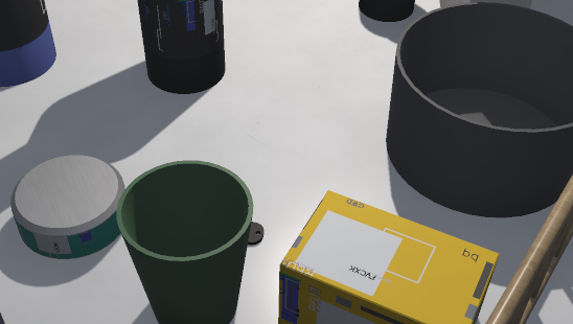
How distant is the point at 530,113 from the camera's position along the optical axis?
2.306 ft

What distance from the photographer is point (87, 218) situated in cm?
55.8

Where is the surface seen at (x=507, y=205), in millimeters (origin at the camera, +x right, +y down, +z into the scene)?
(175, 34, 604)

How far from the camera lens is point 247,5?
2.722ft

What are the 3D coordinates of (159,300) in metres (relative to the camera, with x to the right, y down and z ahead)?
(-0.082, 0.090, 0.493)

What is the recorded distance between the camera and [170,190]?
1.689 ft

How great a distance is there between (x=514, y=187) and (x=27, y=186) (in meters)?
0.374

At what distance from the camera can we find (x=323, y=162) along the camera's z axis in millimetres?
656

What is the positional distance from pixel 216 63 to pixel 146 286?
0.285 meters

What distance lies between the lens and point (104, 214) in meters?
0.563

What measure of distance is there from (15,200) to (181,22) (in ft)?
0.686

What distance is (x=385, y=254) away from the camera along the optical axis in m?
0.492

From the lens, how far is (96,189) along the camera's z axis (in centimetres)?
58.0
